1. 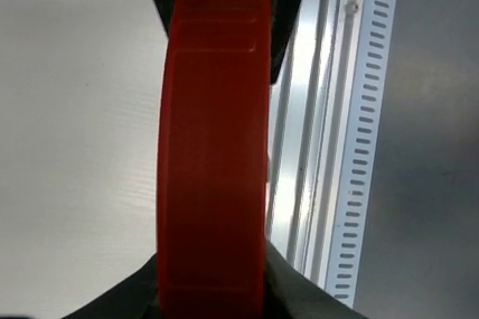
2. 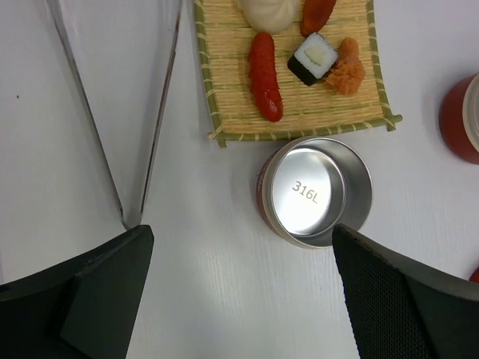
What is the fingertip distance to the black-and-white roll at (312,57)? Something like 0.259 m.
